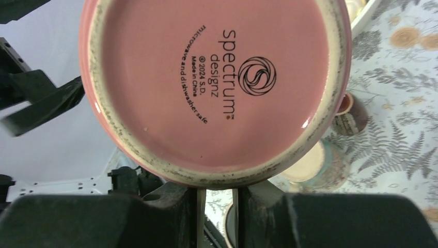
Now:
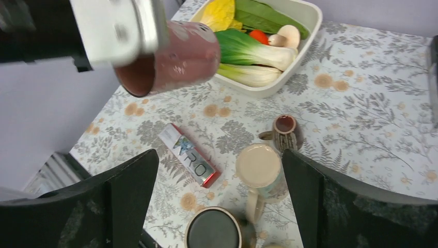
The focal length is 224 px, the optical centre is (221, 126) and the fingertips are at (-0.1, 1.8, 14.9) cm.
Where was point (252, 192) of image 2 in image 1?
[293, 184]
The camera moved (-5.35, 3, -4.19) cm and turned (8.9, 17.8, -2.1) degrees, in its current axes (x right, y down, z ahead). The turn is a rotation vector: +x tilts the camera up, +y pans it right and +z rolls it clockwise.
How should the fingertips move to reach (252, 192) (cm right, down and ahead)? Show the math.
Same point in image 1: (293, 184)
Lens distortion: small
Without the rotation = (293, 184) rotated by (-8.9, -17.8, 2.1) degrees = (220, 221)
Shift in x = 220 - 252 = -32 px
Pixels from centre = 220 - 221 = -1 px
Depth = (focal length × move right - pixels from centre × move ahead) / shift = (224 × (-5.35) - (-1) × (-4.19)) / (-32) = (-1198.4 - 4.19) / (-32) = -1202.59 / (-32) = 37.6 cm
Right of the camera = (x - centre x) × depth / focal length = (252 - 221) × 37.6 / 224 = 5.2 cm
Down from the camera = (y - centre y) × depth / focal length = (192 - 126) × 37.6 / 224 = 11.1 cm
Offset = (right, down, depth) - fingertips = (5.2, 11.1, 37.6) - (-0.1, 1.8, 14.9) = (5.3, 9.3, 22.7) cm
Between the fingers? no
